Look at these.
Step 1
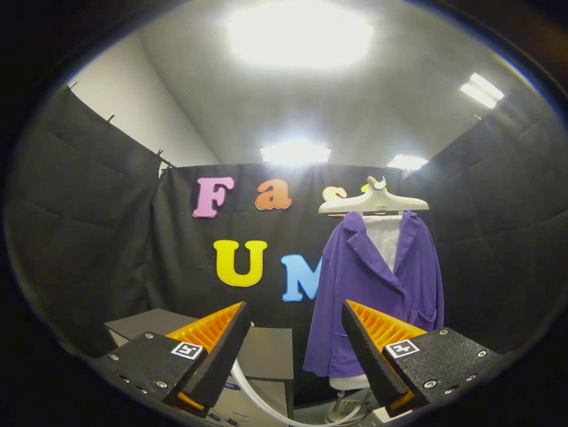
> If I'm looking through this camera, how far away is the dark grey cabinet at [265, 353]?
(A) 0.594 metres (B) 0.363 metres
B
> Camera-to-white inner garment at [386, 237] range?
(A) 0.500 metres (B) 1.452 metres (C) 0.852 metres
A
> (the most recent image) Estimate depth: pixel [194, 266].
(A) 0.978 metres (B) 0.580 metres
A
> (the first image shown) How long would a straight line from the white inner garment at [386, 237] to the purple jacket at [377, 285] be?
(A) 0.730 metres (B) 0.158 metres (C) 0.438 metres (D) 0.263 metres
B
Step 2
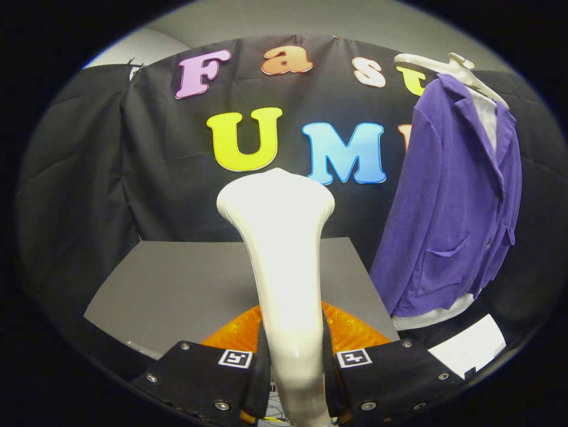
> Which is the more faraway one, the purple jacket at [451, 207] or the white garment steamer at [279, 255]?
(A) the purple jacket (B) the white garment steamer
A
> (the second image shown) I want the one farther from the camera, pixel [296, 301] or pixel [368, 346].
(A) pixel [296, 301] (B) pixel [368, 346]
A
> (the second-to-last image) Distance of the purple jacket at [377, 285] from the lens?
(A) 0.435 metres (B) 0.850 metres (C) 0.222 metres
A
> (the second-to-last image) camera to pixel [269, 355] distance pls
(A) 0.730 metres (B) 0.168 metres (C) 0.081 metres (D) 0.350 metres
D
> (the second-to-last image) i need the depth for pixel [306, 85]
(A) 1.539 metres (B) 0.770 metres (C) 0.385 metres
A
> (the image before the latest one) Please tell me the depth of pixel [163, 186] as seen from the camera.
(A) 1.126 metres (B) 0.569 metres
A
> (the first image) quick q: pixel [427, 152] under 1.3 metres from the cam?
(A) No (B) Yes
A
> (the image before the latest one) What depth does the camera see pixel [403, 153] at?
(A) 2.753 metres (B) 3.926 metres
A
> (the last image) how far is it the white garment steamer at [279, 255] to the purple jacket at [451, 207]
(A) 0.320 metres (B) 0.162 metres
A
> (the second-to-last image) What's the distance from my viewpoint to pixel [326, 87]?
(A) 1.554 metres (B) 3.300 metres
A
